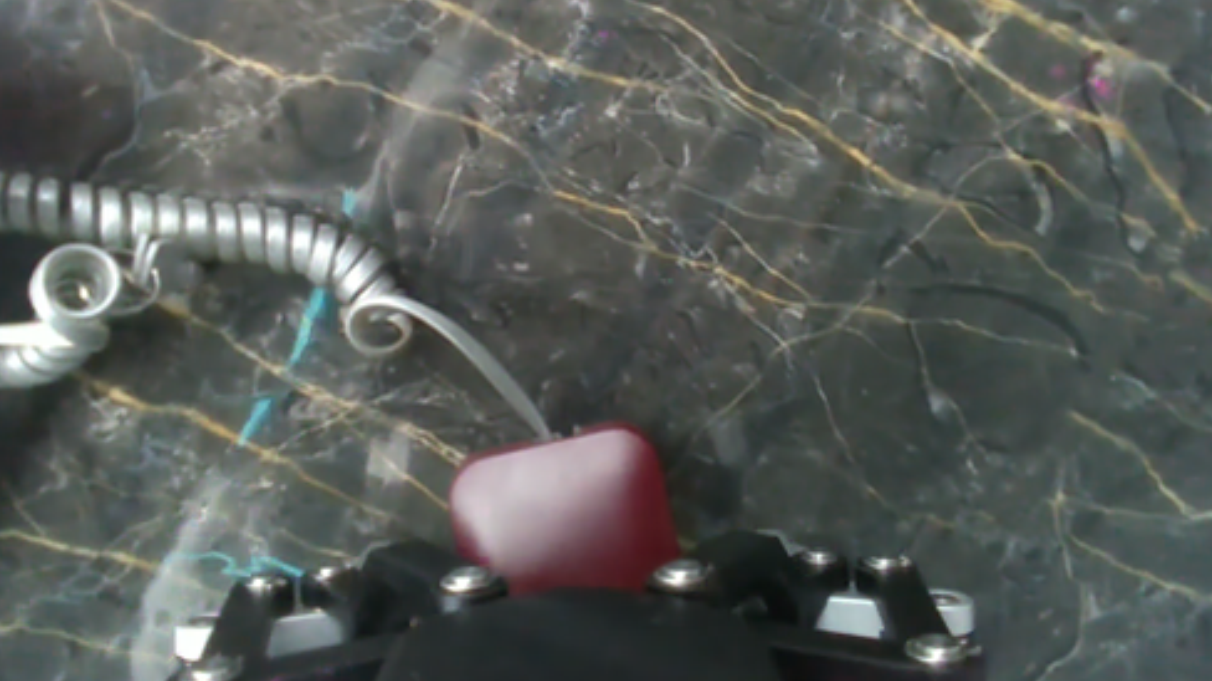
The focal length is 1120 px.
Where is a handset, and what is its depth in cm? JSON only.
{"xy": [565, 510], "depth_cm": 23.9}
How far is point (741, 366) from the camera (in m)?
0.26
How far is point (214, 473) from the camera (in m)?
0.26
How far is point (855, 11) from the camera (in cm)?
24.8
